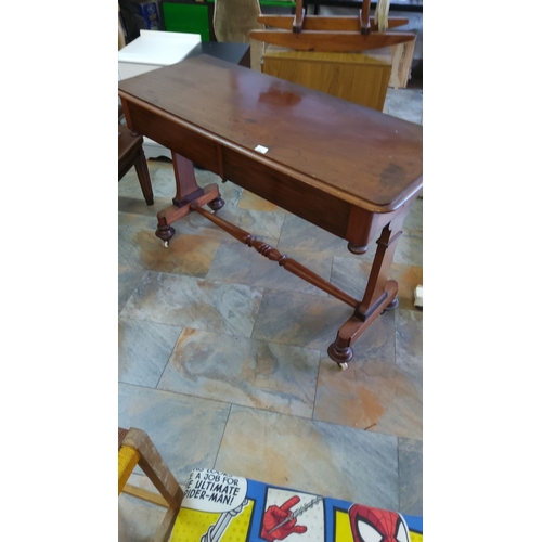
What's the camera's distance to the dark wooden chair? Report lengths in feet.

8.5 feet

Is distance camera to the grey floor tile at (310, 455) smaller than 9 feet?

Yep

Determine whether pixel (137, 4) or pixel (253, 417) is closer to the camera.

Pixel (253, 417)

